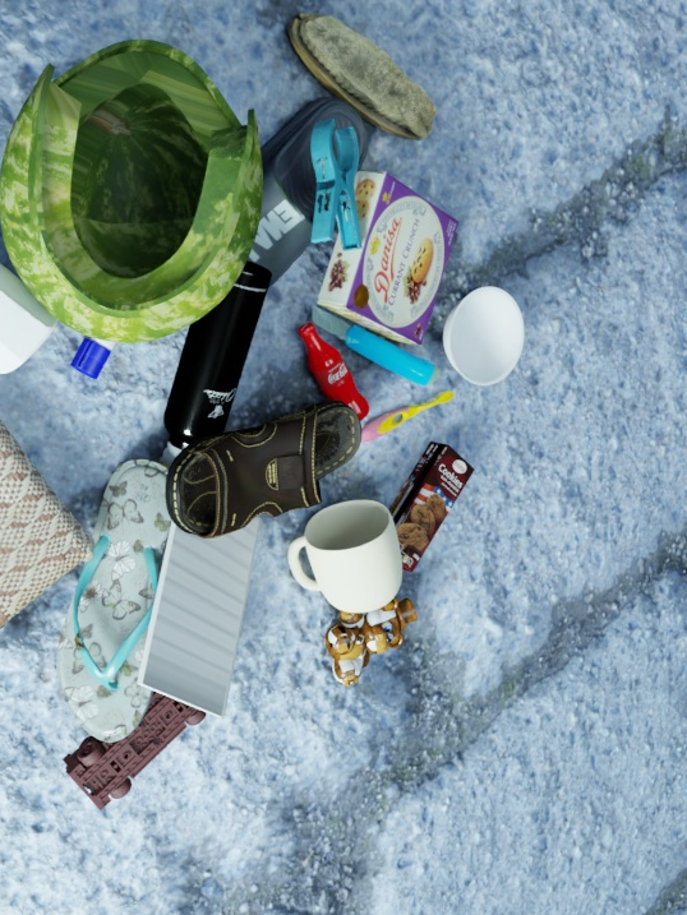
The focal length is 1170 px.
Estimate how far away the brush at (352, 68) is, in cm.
119.8
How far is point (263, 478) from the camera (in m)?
1.102
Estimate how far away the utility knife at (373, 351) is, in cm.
126.4
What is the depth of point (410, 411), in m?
1.300
